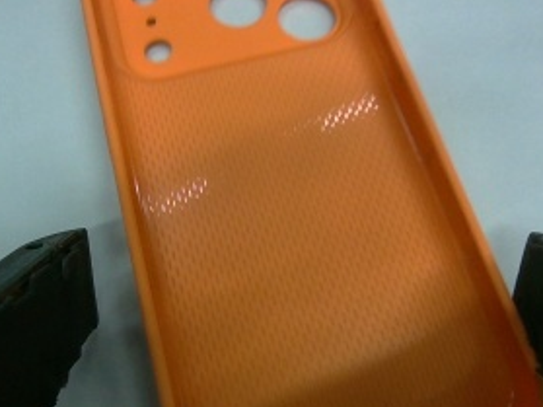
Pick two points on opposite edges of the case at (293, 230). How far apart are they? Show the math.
Real size: about 8.0 cm
Endpoints: (134, 262), (466, 196)
Size in the image = sqrt((466 - 134)^2 + (262 - 196)^2) = 338 px
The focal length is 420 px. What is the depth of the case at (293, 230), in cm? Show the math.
Depth = focal length * real size / size in the image = 420 * 8.0 / 338 = 9.9 cm
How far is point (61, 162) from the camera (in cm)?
11.0
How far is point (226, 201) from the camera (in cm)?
10.5
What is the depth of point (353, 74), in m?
0.116
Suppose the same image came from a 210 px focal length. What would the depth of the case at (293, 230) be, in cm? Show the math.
Depth = focal length * real size / size in the image = 210 * 8.0 / 338 = 5.0 cm
